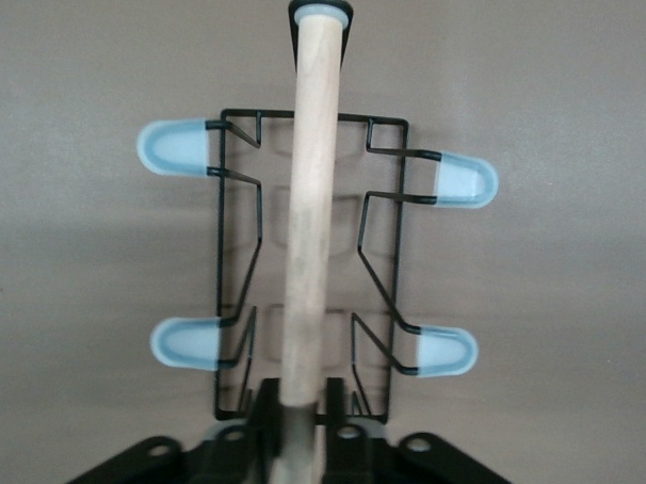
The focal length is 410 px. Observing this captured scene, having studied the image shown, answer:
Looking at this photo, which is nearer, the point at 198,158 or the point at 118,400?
the point at 198,158

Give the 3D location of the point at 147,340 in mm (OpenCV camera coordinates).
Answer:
(-132, 74, 312)

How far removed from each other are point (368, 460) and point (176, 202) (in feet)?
0.804

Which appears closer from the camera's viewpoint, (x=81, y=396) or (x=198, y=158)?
(x=198, y=158)

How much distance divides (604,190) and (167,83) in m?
0.330

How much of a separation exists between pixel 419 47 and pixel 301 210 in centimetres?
21.8

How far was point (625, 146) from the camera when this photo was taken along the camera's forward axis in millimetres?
301

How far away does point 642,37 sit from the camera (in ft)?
0.964

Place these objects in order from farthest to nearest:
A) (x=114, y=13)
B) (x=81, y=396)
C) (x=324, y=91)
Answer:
(x=81, y=396), (x=114, y=13), (x=324, y=91)

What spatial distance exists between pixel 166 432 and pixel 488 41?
14.89 inches

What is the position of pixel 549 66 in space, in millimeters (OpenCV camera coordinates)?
(164, -127, 295)

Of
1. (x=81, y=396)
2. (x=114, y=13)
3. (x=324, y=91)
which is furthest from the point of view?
(x=81, y=396)

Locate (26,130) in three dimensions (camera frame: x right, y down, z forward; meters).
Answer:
(-0.211, -0.079, 0.296)

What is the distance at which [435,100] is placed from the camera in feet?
0.973

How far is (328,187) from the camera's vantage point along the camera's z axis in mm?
135

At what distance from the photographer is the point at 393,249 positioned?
0.307 metres

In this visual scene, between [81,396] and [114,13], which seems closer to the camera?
[114,13]

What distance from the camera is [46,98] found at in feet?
0.963

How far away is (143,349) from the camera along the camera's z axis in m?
0.312

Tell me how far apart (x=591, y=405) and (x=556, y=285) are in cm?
10.4

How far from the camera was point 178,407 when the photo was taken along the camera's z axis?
317 millimetres

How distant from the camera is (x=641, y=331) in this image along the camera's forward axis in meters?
0.316

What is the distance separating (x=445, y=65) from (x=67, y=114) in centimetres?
27.1
